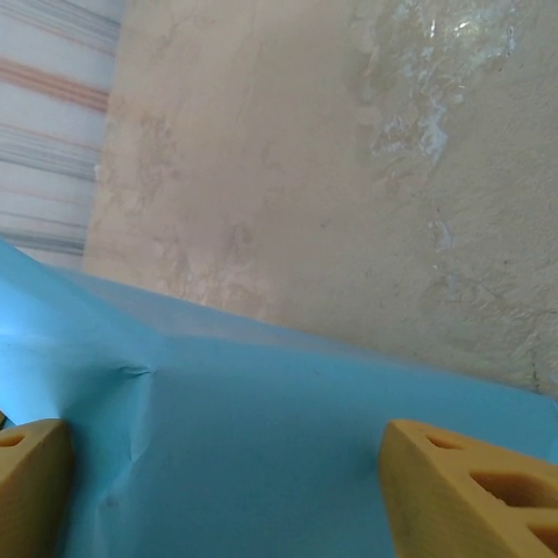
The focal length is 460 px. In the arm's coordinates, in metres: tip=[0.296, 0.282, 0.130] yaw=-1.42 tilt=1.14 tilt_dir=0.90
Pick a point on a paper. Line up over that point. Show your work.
Paper: pixel (228, 430)
Spot straight below the gripper: (227, 441)
Error right in the image ≈ 0.006 m
Error up in the image ≈ 0.003 m
Image right, in the arm's axes = (cos(yaw), sin(yaw)) = (cos(-1.42), sin(-1.42)) = (0.150, -0.989)
Image up, in the arm's axes = (-sin(yaw), cos(yaw)) = (0.989, 0.150)
Move = error right × image right + error up × image up = 0.006 × (0.150, -0.989) + 0.003 × (0.989, 0.150) = (0.004, -0.005) m
New position = tip + move = (0.296, 0.282) + (0.004, -0.005) = (0.300, 0.277) m
Distance to move = √(0.004² + (-0.005)²) = 0.006 m
Lined up to begin with (within 0.02 m)? 0.006 < 0.02, so yes
